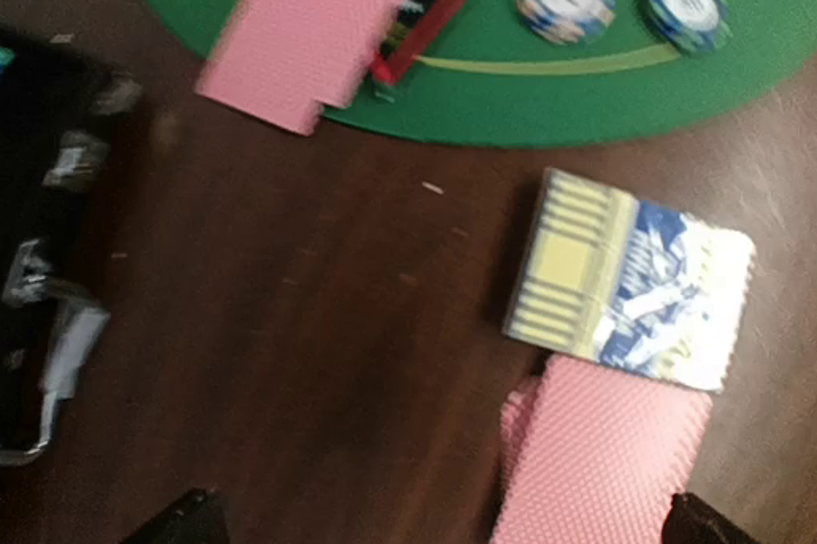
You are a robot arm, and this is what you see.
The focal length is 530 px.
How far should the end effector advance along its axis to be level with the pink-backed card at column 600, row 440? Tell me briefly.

Approximately 8.5 centimetres.

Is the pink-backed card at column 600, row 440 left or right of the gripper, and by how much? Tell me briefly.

Best guess: 6.3 centimetres right.

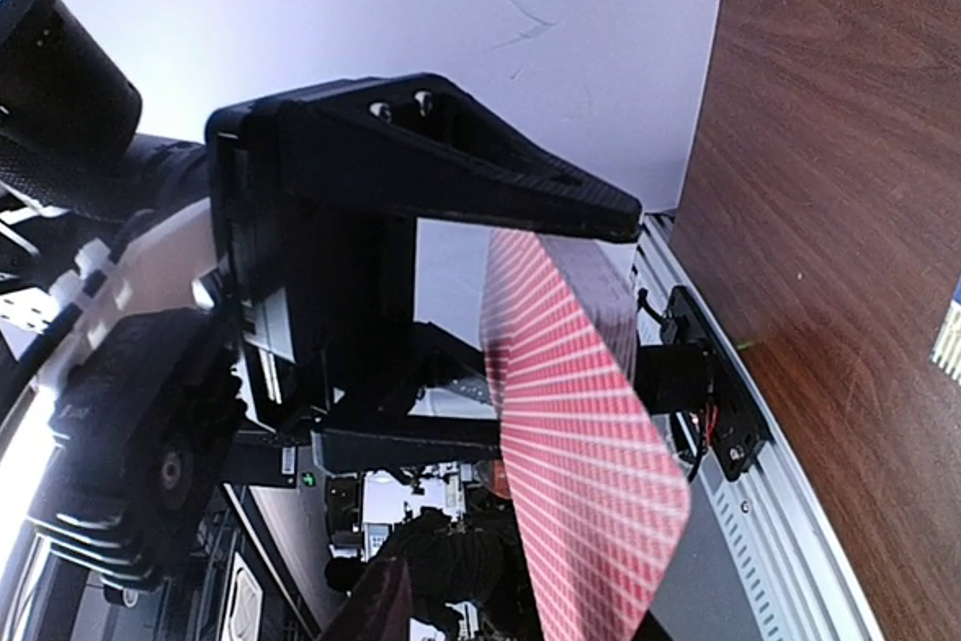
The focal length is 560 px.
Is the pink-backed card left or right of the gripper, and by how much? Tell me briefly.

Best guess: 1.6 centimetres right.

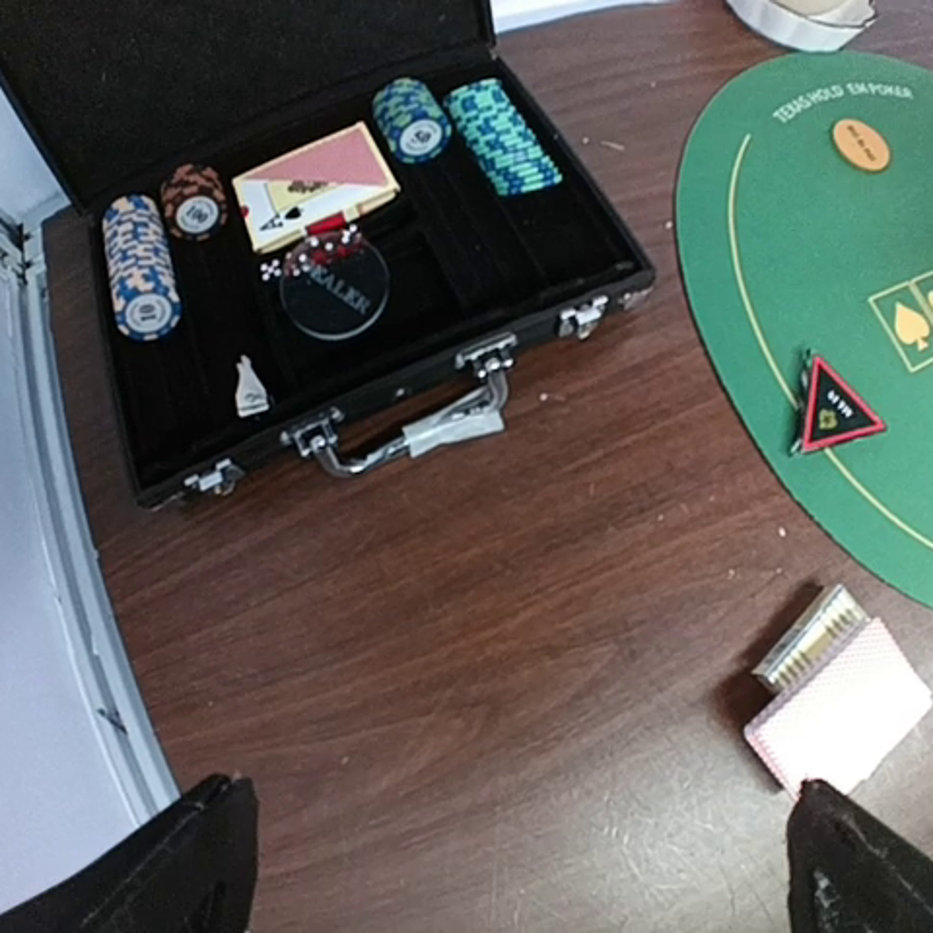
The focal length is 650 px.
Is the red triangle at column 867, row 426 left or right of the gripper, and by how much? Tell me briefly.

Best guess: 20.6 centimetres right.

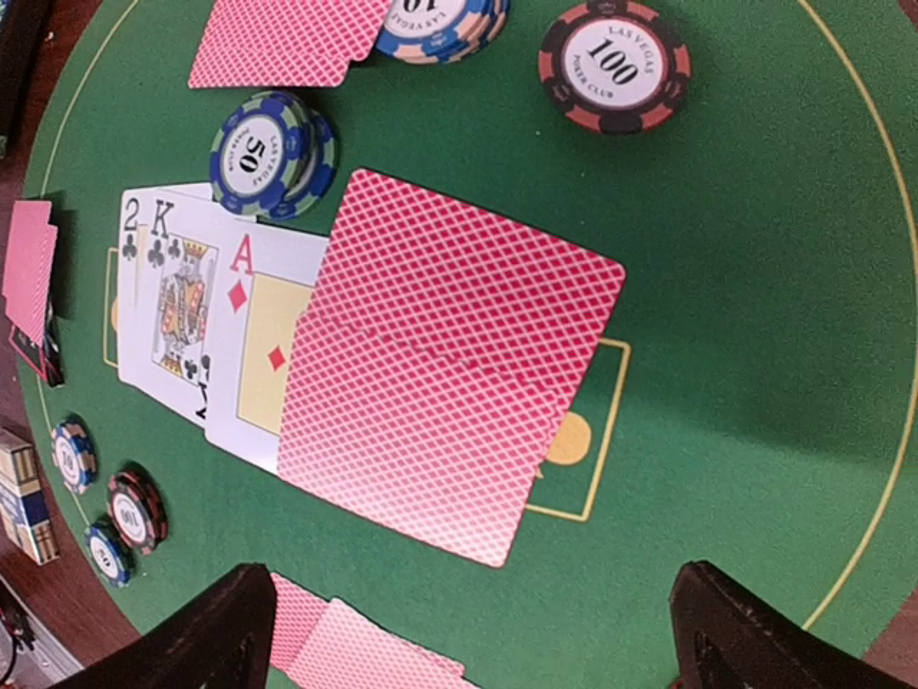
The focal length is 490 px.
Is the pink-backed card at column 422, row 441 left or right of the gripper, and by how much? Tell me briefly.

Best guess: 1.5 centimetres left.

